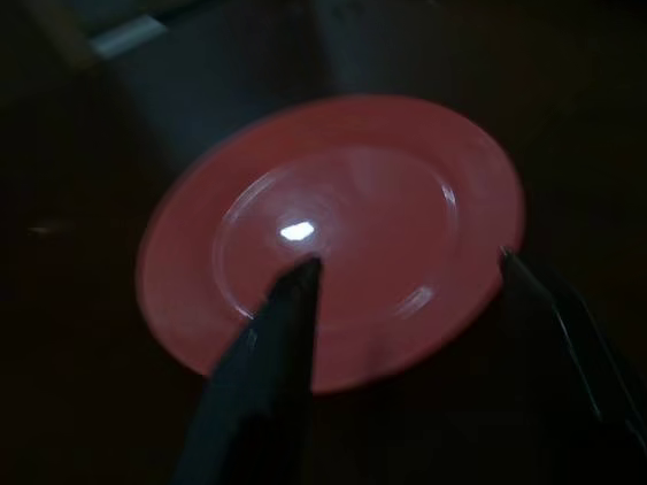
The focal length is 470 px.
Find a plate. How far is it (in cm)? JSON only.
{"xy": [389, 186], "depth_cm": 25.4}
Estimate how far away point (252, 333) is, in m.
0.079
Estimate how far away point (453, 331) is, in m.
0.179
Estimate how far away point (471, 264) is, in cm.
20.5
